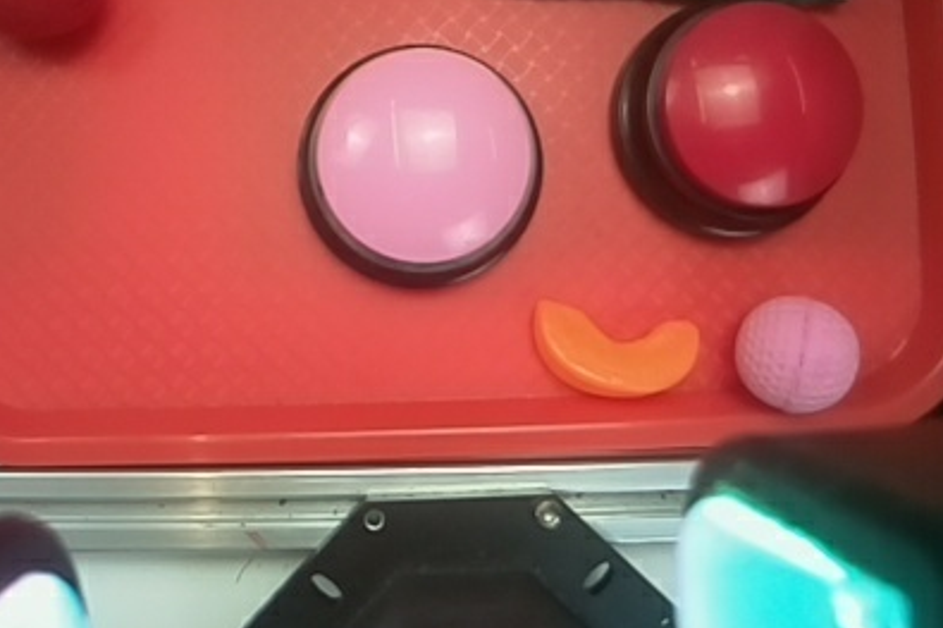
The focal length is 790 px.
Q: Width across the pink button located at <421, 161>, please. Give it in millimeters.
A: About 79 mm
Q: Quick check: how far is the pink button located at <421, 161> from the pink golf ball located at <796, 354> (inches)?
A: About 5.5 in
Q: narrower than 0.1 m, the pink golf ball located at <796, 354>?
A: Yes
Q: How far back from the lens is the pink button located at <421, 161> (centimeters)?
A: About 26.2 cm
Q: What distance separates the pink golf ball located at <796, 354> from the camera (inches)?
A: About 10.2 in
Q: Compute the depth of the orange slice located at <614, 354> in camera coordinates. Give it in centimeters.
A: About 28.3 cm
